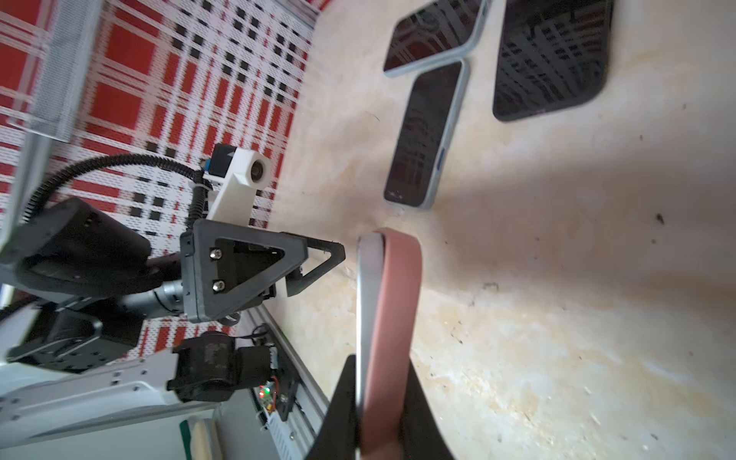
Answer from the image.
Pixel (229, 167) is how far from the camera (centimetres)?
23.0 cm
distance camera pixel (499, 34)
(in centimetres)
24.1 cm
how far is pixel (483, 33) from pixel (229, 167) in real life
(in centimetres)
27.3 cm
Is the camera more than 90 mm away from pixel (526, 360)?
yes
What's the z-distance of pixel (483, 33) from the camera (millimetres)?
257 mm
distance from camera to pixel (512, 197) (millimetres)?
203 mm
